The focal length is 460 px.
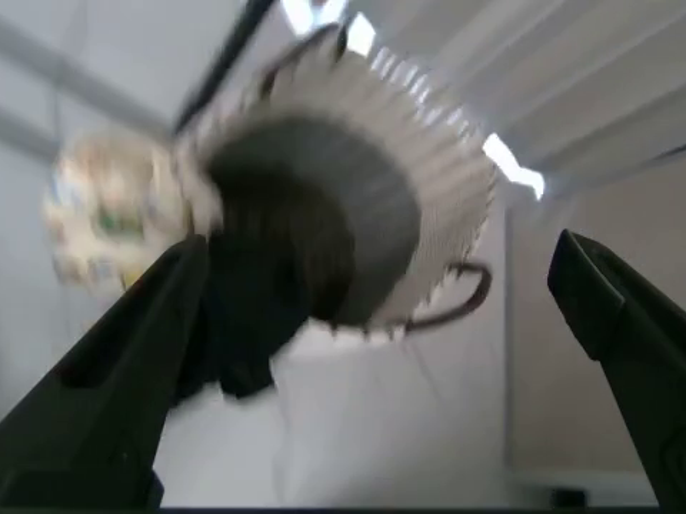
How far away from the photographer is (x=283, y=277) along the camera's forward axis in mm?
402

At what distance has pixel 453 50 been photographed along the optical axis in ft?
4.165

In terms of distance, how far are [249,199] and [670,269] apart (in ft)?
3.250

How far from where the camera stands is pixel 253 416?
2.698 feet

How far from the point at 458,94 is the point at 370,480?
1.071m

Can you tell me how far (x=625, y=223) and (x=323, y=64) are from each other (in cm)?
104.2

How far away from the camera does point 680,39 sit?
110.3 cm

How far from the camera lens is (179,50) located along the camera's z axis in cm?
98.3

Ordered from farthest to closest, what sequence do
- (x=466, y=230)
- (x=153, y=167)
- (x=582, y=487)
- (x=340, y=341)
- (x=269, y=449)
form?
(x=582, y=487)
(x=269, y=449)
(x=466, y=230)
(x=340, y=341)
(x=153, y=167)

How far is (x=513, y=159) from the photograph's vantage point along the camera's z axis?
1.552 metres

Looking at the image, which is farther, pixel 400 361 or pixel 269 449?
pixel 400 361

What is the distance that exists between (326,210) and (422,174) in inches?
7.91

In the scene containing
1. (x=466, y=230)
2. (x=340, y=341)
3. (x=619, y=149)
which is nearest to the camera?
(x=340, y=341)

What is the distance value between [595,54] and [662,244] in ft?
1.688

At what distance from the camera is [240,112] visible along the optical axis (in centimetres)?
45.0

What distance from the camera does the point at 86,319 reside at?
2.389ft

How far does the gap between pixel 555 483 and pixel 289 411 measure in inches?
25.85

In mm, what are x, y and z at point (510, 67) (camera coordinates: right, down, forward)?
(462, -523, 1262)

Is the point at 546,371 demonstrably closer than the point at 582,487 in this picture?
No

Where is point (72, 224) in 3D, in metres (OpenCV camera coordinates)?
(-0.197, -0.023, 0.334)

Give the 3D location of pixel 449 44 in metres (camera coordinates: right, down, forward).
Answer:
(0.293, -0.585, 1.263)

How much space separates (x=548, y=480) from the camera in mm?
1054

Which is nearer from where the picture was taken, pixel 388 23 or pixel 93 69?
pixel 93 69
